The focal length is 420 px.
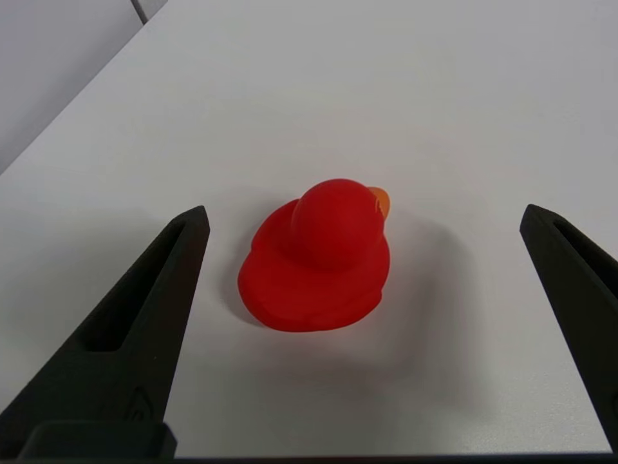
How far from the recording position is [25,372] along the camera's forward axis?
0.15m

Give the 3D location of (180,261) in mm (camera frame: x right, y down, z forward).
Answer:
(-29, 7, 98)

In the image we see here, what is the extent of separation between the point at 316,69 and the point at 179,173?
7.7 cm

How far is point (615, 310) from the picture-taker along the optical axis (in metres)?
0.07

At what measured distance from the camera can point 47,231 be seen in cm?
17.0

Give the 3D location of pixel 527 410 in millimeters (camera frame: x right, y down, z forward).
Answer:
(69, 56, 125)

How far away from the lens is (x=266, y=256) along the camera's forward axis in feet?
0.44

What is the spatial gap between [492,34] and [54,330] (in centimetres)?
22.1

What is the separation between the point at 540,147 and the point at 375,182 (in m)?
0.07

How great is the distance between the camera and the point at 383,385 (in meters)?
0.13

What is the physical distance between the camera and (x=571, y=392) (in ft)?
0.41

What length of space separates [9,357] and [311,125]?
14.1cm

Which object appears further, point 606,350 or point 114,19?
point 114,19

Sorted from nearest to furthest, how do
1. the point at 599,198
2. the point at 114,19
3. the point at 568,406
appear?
the point at 568,406 < the point at 599,198 < the point at 114,19

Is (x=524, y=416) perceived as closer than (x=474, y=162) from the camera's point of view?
Yes

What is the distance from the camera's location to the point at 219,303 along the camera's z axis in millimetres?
150

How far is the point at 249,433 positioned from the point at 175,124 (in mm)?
129

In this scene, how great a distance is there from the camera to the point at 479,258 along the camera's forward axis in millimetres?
146

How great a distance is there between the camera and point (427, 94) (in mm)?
178

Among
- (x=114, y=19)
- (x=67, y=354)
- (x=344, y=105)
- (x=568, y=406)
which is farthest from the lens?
(x=114, y=19)

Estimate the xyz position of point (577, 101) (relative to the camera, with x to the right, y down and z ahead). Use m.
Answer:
(0.115, -0.056, 0.170)

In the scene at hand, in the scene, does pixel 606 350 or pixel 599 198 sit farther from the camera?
pixel 599 198

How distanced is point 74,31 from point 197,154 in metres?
0.08
